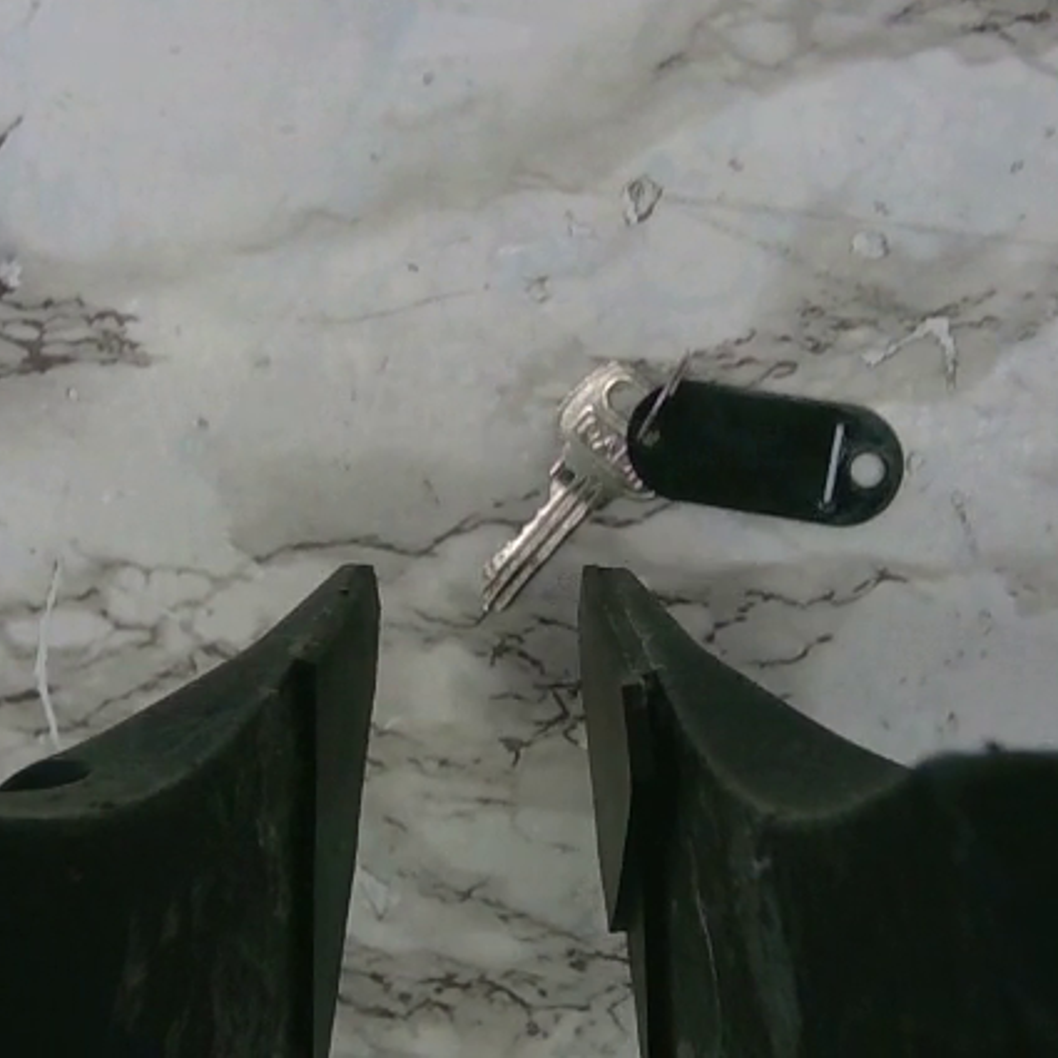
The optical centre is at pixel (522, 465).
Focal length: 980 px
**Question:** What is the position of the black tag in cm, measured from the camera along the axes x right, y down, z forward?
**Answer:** (3.8, -0.3, 17.7)

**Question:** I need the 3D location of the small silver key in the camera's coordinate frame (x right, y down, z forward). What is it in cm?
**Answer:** (1.3, 0.1, 18.4)

